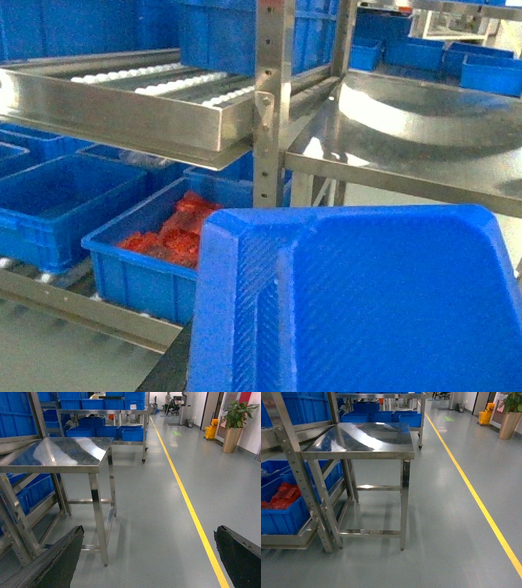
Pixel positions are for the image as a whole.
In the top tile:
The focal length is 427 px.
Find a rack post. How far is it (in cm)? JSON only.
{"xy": [270, 75], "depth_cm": 73.1}
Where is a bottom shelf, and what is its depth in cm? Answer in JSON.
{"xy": [63, 300], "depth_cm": 107.0}
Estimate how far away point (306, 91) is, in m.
1.03
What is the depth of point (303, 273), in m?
0.07
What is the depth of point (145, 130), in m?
0.71
